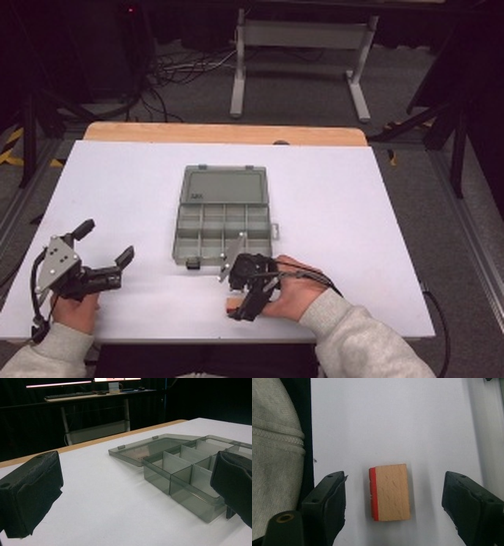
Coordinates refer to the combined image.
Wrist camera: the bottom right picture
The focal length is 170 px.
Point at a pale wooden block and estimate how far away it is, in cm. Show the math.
Position in the image: (391, 492)
Edge pixels: (387, 465), (391, 520)
Size in the image = sqrt((391 - 387)^2 + (520 - 465)^2) = 55 px
Real size ≈ 3.5 cm
Depth = focal length * real size / size in the image = 170 * 3.5 / 55 = 10.8 cm
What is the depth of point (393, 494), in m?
0.109
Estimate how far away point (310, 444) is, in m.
0.198
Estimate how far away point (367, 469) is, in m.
0.131
